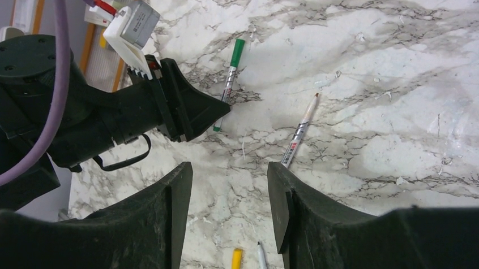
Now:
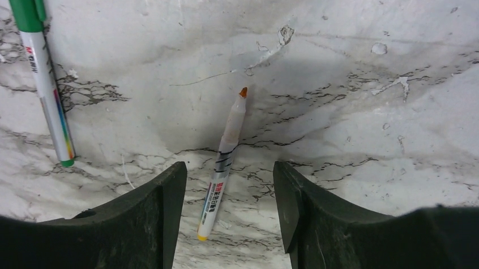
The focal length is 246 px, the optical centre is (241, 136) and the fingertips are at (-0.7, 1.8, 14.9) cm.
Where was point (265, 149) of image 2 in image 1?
[322, 127]
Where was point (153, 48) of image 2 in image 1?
[282, 78]
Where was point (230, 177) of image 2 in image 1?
[300, 145]
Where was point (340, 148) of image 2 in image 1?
[360, 127]
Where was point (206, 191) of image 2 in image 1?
[284, 155]
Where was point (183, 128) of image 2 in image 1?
[283, 115]
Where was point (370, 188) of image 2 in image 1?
[378, 154]
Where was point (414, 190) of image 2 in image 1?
[403, 156]
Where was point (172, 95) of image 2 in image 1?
[284, 98]
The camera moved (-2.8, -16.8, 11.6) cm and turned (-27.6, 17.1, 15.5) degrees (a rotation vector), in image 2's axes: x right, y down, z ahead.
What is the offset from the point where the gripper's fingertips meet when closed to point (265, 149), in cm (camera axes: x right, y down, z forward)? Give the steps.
In image 1: (322, 127)
Lens distortion: small
Corrected for the turn = (322, 127) rotated by (27.6, -17.1, -15.5) degrees = (229, -14)
Disparity in y = -14 - 149 = -163 px
Pixels from centre = -14 - 136 = -150 px
Depth = (focal length * move down - pixels from centre * move ahead) / disparity = (246 * (-16.8) - (-150) * 11.6) / (-163) = (-4132.8 - (-1740)) / (-163) = -2392.8 / (-163) = 14.7 cm
Right of the camera = (x - centre x) * depth / focal length = (265 - 241) * 14.7 / 246 = 1.4 cm
Down from the camera = (y - centre y) * depth / focal length = (149 - 136) * 14.7 / 246 = 0.8 cm
Offset = (right, down, depth) - fingertips = (1.4, 0.8, 14.7) - (-0.7, 1.8, 14.9) = (2.1, -1.0, -0.2) cm
Would the fingertips close on that exact spot? maybe
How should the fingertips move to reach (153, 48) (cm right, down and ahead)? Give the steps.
In image 1: (282, 78)
Lens distortion: small
Corrected for the turn = (282, 78) rotated by (27.6, -17.1, -15.5) degrees = (166, -78)
Disparity in y = -78 - 48 = -126 px
Pixels from centre = -78 - 136 = -214 px
Depth = (focal length * move down - pixels from centre * move ahead) / disparity = (246 * (-16.8) - (-214) * 11.6) / (-126) = (-4132.8 - (-2482.4)) / (-126) = -1650.4 / (-126) = 13.1 cm
Right of the camera = (x - centre x) * depth / focal length = (153 - 241) * 13.1 / 246 = -4.7 cm
Down from the camera = (y - centre y) * depth / focal length = (48 - 136) * 13.1 / 246 = -4.7 cm
Offset = (right, down, depth) - fingertips = (-4.7, -4.7, 13.1) - (-0.7, 1.8, 14.9) = (-4.0, -6.5, -1.8) cm
Would the fingertips close on that exact spot? no
